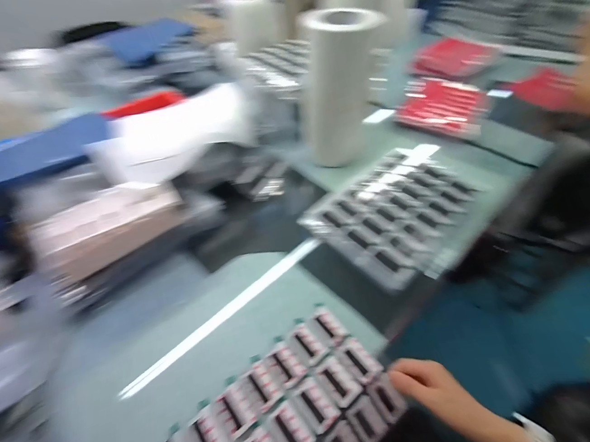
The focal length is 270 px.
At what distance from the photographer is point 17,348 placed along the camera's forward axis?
0.36m

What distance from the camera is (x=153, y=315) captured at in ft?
1.79

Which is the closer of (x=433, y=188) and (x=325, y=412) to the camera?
(x=325, y=412)

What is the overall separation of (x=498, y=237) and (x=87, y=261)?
111.3 cm

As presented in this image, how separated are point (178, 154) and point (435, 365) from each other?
1.775 ft

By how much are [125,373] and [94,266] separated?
0.657ft

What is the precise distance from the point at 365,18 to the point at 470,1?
963mm

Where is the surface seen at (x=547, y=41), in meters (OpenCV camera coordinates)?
(0.898, -0.639, 0.963)

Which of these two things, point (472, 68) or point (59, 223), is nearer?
point (59, 223)

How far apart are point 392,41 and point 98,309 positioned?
4.031 feet

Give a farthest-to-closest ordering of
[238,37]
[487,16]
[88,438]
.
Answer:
[487,16] > [238,37] > [88,438]

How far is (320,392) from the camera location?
35.5 centimetres

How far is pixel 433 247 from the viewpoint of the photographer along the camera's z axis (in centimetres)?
46.6

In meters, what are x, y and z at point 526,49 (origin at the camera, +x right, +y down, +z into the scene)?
(0.854, -0.632, 1.001)

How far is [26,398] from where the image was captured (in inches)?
13.60

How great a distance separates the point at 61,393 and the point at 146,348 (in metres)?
0.14

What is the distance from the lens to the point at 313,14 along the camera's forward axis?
478 mm

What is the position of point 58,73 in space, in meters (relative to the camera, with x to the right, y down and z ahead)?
(-0.711, -0.442, 0.814)

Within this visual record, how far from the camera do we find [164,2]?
1.26 meters

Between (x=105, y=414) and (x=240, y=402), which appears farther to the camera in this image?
(x=105, y=414)

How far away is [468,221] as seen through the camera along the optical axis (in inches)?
19.33

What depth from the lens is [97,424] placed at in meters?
0.42

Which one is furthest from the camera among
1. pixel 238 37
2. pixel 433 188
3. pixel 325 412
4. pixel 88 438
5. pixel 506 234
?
pixel 506 234
